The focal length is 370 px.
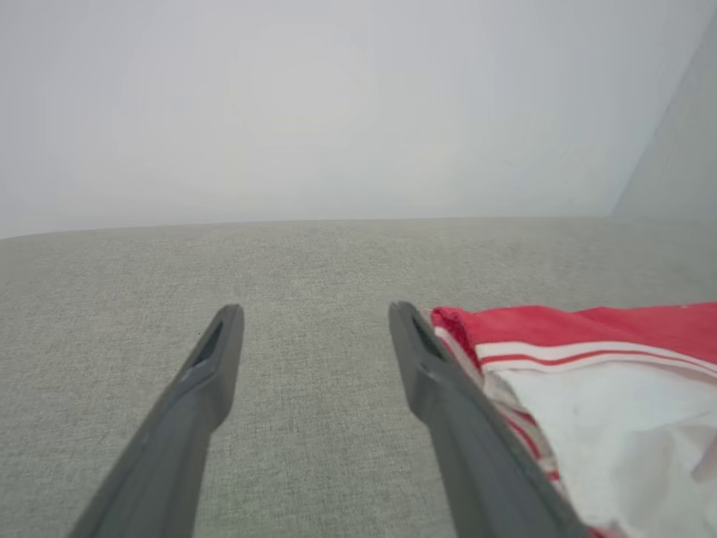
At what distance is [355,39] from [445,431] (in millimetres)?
515

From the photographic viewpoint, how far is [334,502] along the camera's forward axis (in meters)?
0.170

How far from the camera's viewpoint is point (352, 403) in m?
0.210

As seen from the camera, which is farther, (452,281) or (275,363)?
(452,281)

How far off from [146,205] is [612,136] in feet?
2.549

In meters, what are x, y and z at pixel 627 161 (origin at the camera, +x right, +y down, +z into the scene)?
(0.489, -0.198, 0.712)

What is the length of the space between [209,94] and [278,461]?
45.1cm

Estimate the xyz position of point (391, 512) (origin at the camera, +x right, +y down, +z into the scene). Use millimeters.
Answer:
(15, 109, 170)

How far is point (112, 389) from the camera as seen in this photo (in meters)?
0.201

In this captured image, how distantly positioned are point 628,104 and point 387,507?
749 mm

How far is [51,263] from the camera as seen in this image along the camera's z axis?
30.5 centimetres

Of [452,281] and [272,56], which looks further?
[272,56]

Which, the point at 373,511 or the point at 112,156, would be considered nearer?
the point at 373,511

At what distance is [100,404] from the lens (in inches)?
7.59

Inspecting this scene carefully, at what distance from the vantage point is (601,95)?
62.0cm

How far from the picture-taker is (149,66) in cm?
41.9

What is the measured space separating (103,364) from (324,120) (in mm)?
420

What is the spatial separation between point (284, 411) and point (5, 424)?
15.2cm

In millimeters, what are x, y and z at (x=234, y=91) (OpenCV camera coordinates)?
(-162, -233, 462)

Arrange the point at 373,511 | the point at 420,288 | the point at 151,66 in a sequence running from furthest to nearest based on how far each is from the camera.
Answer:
1. the point at 151,66
2. the point at 420,288
3. the point at 373,511

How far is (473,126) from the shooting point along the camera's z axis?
58.9 cm

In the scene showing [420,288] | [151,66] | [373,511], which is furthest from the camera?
[151,66]

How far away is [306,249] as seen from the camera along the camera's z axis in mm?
346
